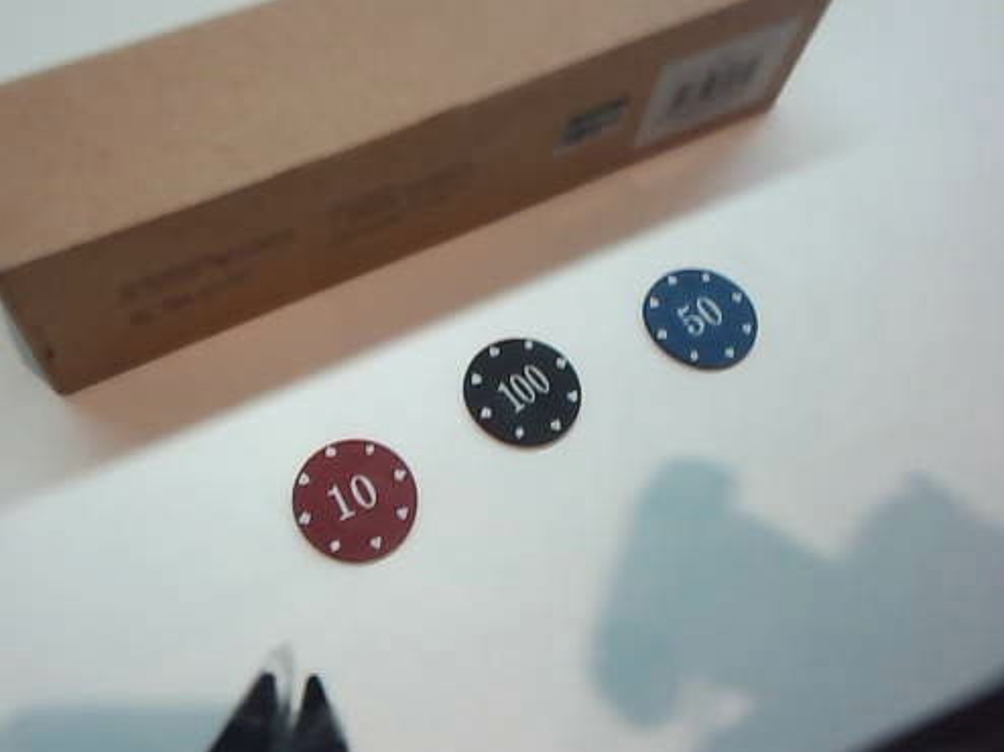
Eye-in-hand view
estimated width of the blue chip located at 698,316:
3.8 centimeters
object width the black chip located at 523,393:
3.8 centimeters
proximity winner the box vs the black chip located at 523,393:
the box
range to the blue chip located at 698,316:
31.8 centimeters
